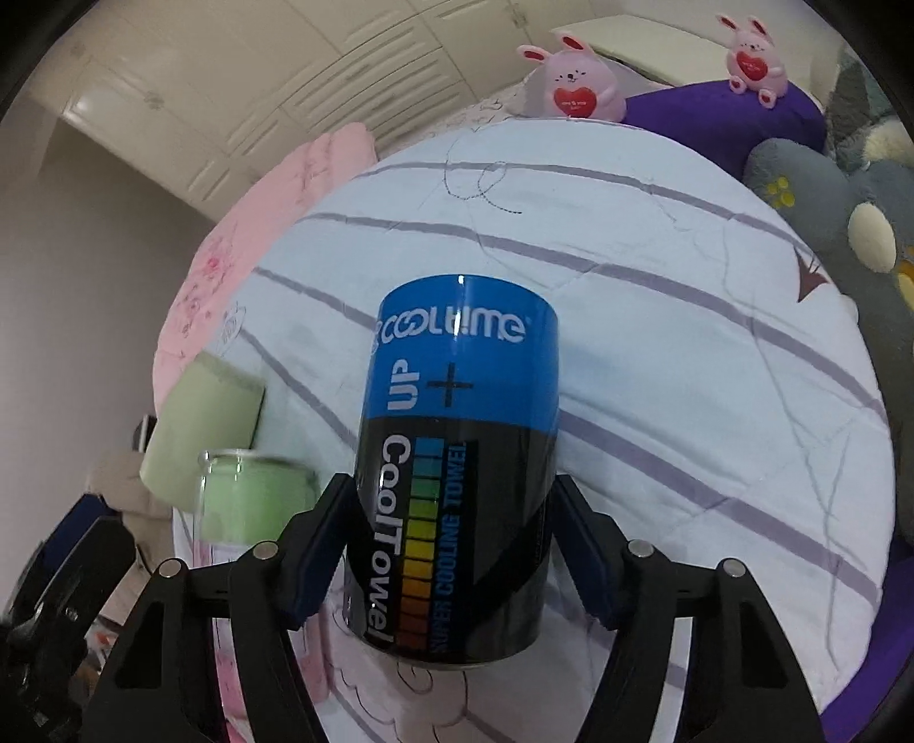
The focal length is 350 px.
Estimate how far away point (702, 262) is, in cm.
11.4
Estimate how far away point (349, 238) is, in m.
0.246
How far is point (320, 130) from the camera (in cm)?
129.7
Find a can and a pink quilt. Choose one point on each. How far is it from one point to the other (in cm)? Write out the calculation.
Can: at (455, 460), depth ≈ 8.1 cm
Pink quilt: at (335, 158), depth ≈ 92.7 cm
Gap in the image plane ≈ 87.0 cm
Depth gap = 92.7 − 8.1 = 84.6 cm
Total distance = √(gap in the image plane² + depth gap²) = √(87.0² + 84.6²) = 121.4 cm
